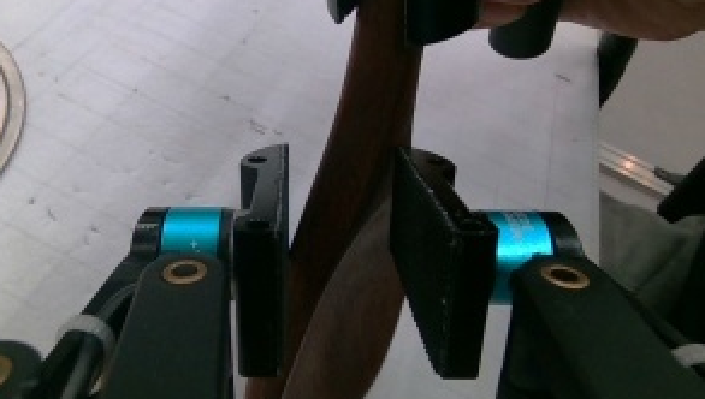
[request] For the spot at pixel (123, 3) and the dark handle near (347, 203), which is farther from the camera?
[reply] spot at pixel (123, 3)
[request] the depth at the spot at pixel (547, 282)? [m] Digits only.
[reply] 0.07
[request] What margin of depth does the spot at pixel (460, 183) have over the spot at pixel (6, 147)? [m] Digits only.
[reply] 0.07
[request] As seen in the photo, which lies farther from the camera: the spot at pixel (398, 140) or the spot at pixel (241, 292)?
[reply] spot at pixel (398, 140)
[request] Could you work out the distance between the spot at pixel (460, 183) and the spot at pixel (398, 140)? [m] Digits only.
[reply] 0.15
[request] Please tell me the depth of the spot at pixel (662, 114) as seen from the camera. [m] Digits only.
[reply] 1.25
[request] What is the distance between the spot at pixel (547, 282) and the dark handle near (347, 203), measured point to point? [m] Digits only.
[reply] 0.04
